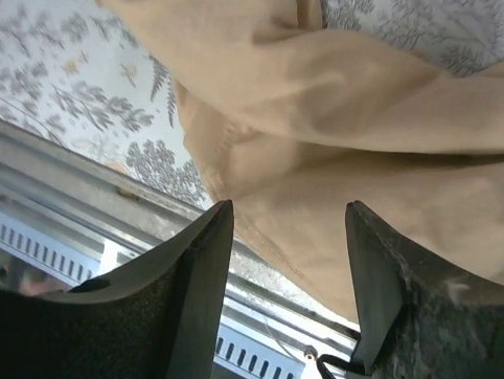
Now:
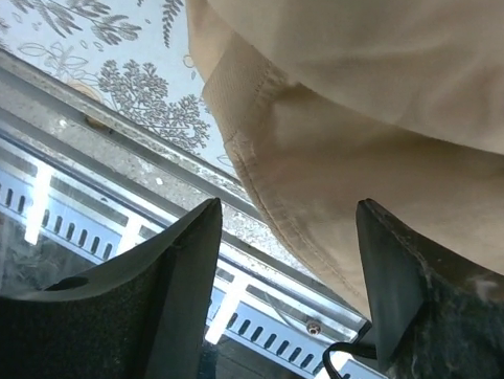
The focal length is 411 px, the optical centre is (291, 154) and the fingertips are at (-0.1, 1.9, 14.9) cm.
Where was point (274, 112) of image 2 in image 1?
[233, 151]
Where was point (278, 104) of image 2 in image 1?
[236, 145]
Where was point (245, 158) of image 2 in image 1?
[214, 185]
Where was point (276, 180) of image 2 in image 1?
[246, 207]
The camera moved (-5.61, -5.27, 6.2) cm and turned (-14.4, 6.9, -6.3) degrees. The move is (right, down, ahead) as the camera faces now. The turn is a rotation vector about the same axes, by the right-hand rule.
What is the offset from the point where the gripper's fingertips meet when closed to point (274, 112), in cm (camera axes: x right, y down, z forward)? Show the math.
Same point in image 1: (233, 151)
Lens distortion: small
Corrected for the turn = (233, 151) rotated by (14.4, -6.9, 6.3) degrees = (185, 34)
Disparity in x = 185 - 274 = -89 px
Pixels from centre = 185 - 291 = -106 px
Depth = (focal length * move right - pixels from centre * move ahead) / disparity = (411 * (-5.61) - (-106) * 6.2) / (-89) = (-2305.71 - (-657.2)) / (-89) = -1648.51 / (-89) = 18.5 cm
Right of the camera = (x - centre x) * depth / focal length = (274 - 291) * 18.5 / 411 = -0.8 cm
Down from the camera = (y - centre y) * depth / focal length = (112 - 154) * 18.5 / 411 = -1.9 cm
From the fingertips = (right, down, depth) - fingertips = (-0.8, -1.9, 18.5) - (-0.1, 1.9, 14.9) = (-0.7, -3.8, 3.6) cm
Would the fingertips close on that exact spot? no
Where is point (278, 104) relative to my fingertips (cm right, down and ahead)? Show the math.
Same point in image 1: (236, 145)
Lens distortion: small
Corrected for the turn = (236, 145) rotated by (14.4, -6.9, 6.3) degrees = (188, 28)
Disparity in x = 188 - 278 = -90 px
Pixels from centre = 188 - 291 = -103 px
Depth = (focal length * move right - pixels from centre * move ahead) / disparity = (411 * (-5.61) - (-103) * 6.2) / (-90) = (-2305.71 - (-638.6)) / (-90) = -1667.11 / (-90) = 18.5 cm
Right of the camera = (x - centre x) * depth / focal length = (278 - 291) * 18.5 / 411 = -0.6 cm
Down from the camera = (y - centre y) * depth / focal length = (104 - 154) * 18.5 / 411 = -2.3 cm
From the fingertips = (right, down, depth) - fingertips = (-0.6, -2.3, 18.5) - (-0.1, 1.9, 14.9) = (-0.5, -4.2, 3.6) cm
Would the fingertips close on that exact spot? no
